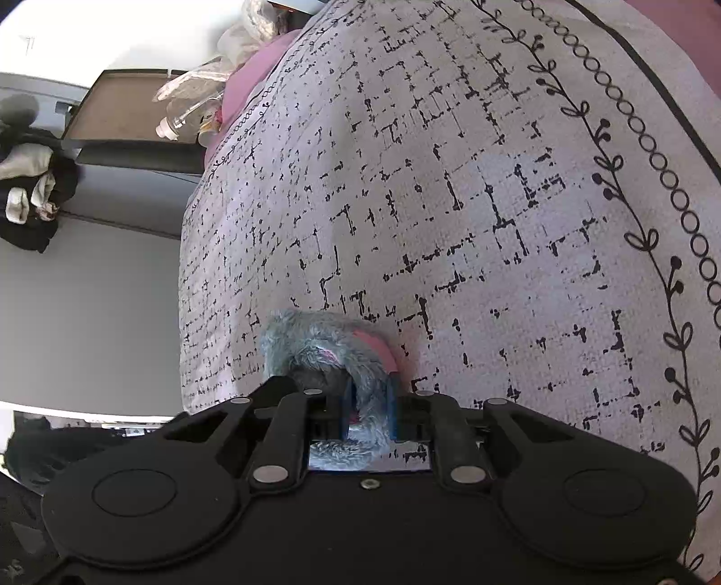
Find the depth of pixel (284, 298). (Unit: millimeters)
That's 293 millimeters.

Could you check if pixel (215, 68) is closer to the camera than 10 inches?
Nope.

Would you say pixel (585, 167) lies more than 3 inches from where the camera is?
Yep.

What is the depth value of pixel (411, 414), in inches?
The camera is 3.9 inches from pixel (411, 414).

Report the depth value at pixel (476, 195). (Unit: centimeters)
Roughly 17.3 centimeters.

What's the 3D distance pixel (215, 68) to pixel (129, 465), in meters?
That's roughly 0.782 meters.

